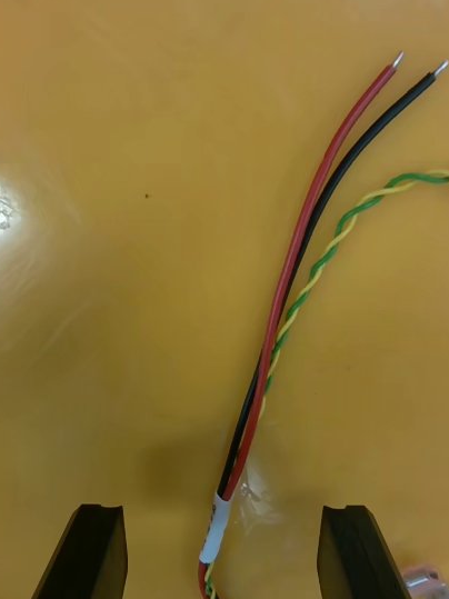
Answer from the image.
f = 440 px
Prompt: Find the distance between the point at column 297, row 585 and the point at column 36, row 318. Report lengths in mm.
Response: 106

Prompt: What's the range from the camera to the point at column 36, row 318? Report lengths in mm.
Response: 99

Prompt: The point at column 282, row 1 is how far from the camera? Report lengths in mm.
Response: 76

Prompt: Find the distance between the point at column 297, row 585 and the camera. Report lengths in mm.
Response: 127

